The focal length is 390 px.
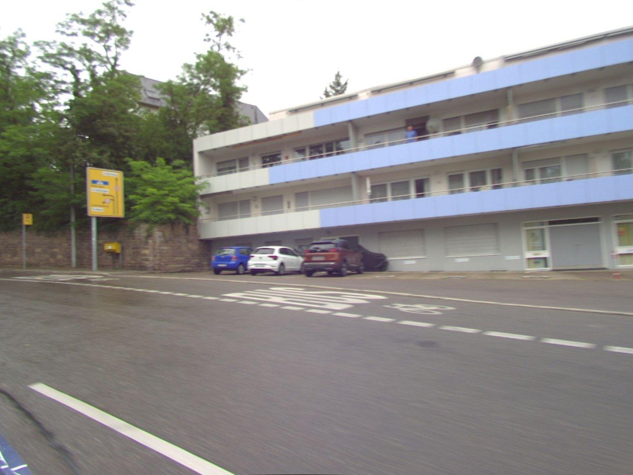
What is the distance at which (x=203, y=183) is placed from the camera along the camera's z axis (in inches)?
960

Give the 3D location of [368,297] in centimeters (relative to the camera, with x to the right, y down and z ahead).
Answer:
(125, 141, 966)

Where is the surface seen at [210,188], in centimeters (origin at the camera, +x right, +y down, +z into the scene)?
(-670, -302, 2471)

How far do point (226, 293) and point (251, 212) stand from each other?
14583 mm

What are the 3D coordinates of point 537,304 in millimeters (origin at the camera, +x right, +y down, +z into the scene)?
(4304, 1268, 7896)

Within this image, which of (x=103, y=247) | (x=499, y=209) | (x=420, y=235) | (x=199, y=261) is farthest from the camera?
(x=199, y=261)

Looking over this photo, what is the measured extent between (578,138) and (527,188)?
3084 millimetres

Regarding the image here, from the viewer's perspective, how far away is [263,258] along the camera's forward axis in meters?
18.8

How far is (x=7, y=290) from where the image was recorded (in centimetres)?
1273

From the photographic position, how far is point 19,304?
9525 millimetres

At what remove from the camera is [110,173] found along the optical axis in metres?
21.0

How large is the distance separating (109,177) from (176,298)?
555 inches

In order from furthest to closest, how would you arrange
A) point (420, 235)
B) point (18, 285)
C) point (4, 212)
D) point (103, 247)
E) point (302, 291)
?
point (4, 212) → point (103, 247) → point (420, 235) → point (18, 285) → point (302, 291)

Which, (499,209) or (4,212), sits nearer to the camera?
(499,209)

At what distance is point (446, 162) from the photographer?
20651 millimetres

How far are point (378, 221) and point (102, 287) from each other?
42.6ft

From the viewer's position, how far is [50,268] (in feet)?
80.6

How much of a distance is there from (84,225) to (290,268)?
46.1 ft

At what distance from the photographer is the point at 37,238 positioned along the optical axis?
2527 cm

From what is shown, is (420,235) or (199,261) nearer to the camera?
(420,235)

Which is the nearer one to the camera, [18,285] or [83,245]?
[18,285]

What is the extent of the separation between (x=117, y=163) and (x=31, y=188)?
6.31 metres

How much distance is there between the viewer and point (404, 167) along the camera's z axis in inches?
837
